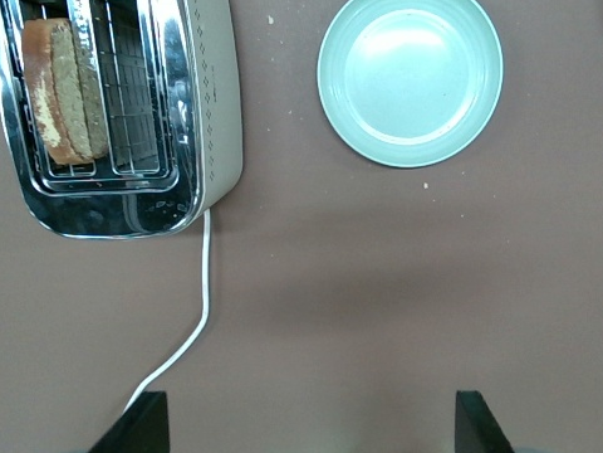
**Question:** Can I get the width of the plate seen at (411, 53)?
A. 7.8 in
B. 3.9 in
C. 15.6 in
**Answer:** A.

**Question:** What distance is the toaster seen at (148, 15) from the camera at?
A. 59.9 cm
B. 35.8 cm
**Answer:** B.

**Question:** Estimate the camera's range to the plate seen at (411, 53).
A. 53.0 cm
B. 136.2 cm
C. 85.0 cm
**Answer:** A.

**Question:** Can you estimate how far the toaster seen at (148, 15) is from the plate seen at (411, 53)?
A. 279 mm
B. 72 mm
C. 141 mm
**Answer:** A.

